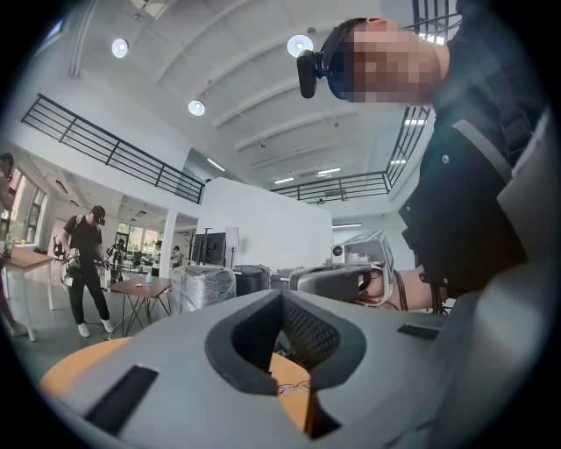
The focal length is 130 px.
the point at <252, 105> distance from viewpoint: 429.1 centimetres
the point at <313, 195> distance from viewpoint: 528.7 centimetres
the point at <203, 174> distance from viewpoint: 745.0 centimetres
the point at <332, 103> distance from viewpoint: 415.0 centimetres
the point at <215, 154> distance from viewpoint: 549.9 centimetres
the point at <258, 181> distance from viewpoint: 843.6 centimetres
